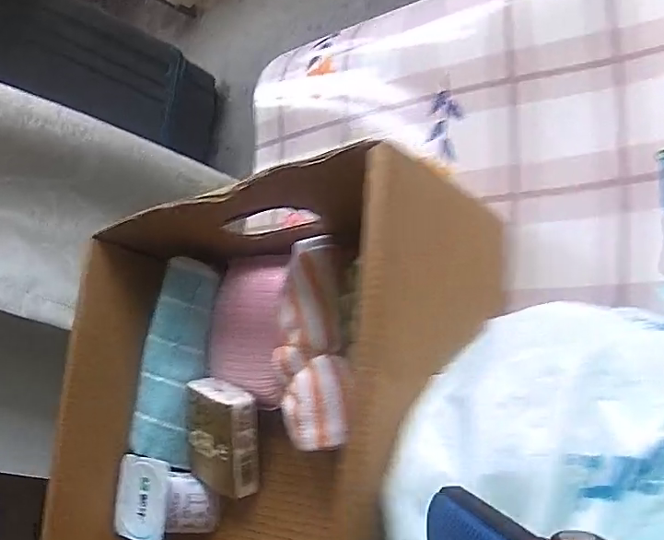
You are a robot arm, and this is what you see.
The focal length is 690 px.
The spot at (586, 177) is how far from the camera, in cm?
Its depth is about 37.6 centimeters.
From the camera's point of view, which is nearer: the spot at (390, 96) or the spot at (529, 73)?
It's the spot at (529, 73).
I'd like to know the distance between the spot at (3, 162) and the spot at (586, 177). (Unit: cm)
They're about 79.2 centimeters apart.
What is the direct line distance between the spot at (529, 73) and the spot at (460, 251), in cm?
Estimated: 13.7 centimeters.
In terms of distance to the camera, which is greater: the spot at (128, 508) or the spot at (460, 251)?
Probably the spot at (128, 508).
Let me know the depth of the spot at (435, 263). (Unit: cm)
That's 35.0 centimeters.
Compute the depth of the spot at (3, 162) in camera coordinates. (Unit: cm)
The spot at (3, 162) sits about 87.9 centimeters away.
